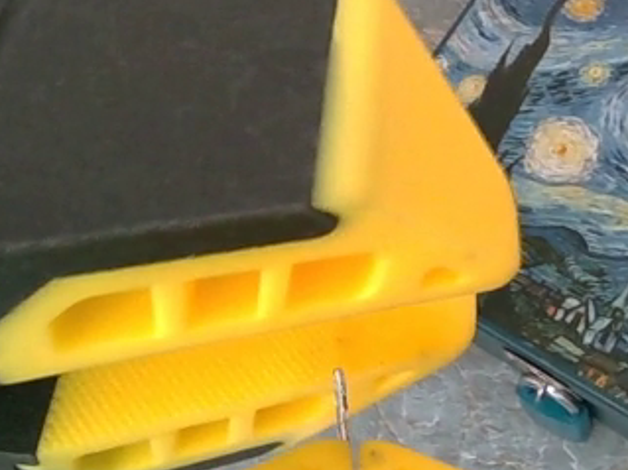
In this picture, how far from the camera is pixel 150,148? The depth is 69 millimetres.
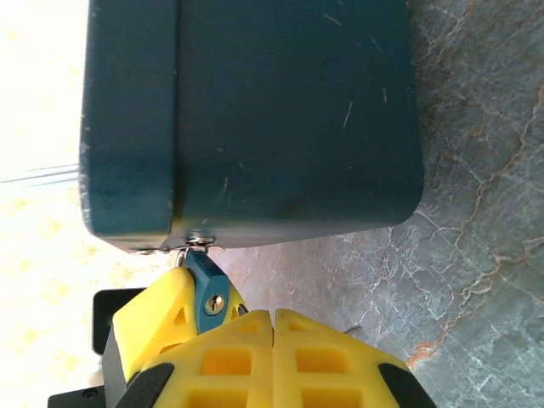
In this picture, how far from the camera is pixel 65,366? The depth is 616 millimetres.
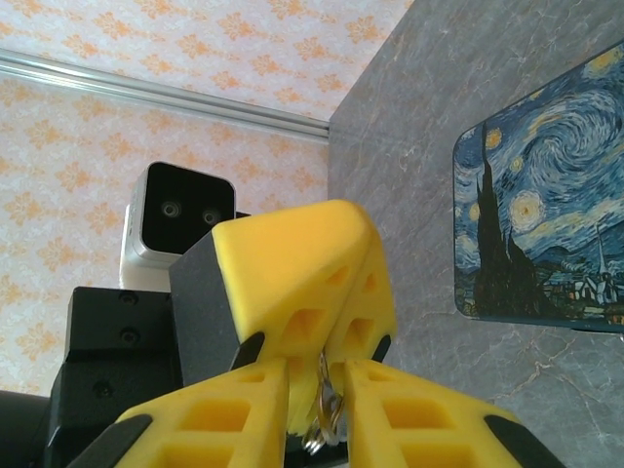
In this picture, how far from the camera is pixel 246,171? The depth is 791 millimetres.
